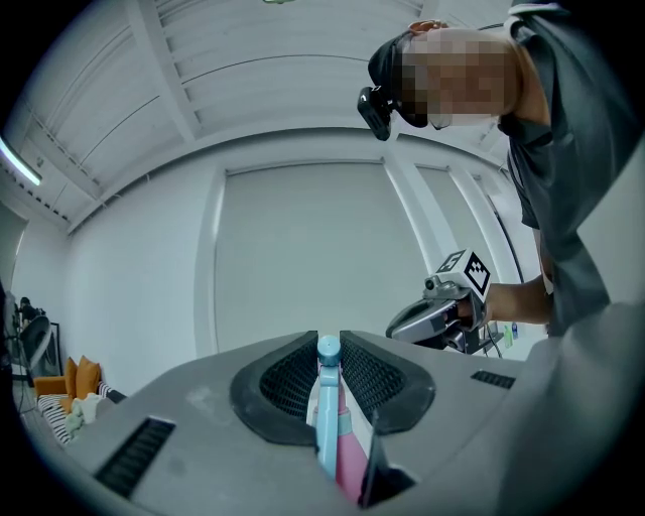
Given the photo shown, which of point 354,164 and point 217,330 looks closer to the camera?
point 217,330

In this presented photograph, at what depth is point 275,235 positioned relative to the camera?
3.258 feet

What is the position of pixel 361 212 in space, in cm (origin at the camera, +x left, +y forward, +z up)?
(-27.5, 109.2, 35.0)

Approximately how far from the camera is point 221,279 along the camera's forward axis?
2.894 ft

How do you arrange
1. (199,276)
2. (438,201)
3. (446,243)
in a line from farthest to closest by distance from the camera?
(438,201)
(446,243)
(199,276)

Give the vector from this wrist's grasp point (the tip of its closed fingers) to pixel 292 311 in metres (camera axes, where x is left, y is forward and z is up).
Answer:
(0.194, 0.748, -0.260)

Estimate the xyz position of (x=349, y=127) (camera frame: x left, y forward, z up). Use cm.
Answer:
(-20.9, 104.3, 111.4)

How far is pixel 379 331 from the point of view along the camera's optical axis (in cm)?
84.6

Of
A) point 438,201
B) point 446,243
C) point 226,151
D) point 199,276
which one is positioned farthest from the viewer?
point 438,201

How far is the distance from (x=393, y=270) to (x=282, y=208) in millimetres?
897

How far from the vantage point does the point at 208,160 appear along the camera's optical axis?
3.290 ft

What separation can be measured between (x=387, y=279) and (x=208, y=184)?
57.80 inches

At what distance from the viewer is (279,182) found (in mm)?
1127

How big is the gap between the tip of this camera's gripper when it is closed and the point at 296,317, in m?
0.812

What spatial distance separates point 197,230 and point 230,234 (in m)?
0.230

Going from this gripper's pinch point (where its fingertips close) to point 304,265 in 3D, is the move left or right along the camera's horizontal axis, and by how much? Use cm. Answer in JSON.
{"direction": "left", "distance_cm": 13.1}

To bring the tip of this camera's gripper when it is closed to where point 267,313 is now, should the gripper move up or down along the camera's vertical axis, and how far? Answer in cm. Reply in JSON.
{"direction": "down", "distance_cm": 27.5}

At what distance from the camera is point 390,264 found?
3.232ft

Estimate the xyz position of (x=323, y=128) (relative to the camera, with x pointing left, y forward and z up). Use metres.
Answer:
(0.013, 1.090, 1.141)

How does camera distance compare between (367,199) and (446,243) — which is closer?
(446,243)

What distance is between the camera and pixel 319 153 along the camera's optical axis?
1.157 metres

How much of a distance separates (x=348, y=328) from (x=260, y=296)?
0.557 meters

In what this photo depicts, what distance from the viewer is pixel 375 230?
1.054m

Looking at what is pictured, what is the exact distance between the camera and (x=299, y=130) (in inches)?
42.09

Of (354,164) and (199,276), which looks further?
(354,164)

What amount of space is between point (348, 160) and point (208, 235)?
1293 mm

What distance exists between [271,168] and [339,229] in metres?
0.817
